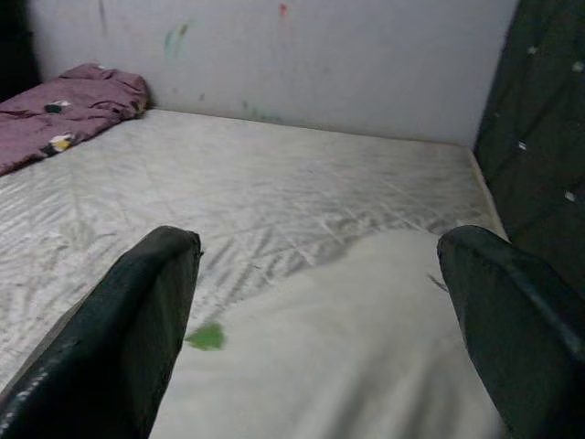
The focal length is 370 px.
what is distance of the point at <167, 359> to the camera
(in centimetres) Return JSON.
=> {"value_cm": 8}
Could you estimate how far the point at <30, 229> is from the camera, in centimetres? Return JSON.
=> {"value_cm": 78}
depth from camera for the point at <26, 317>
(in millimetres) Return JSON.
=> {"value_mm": 578}
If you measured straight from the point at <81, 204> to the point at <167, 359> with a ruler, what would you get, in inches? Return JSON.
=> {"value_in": 36}
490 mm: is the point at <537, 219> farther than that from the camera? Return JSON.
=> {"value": true}
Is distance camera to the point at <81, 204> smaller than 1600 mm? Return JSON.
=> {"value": true}
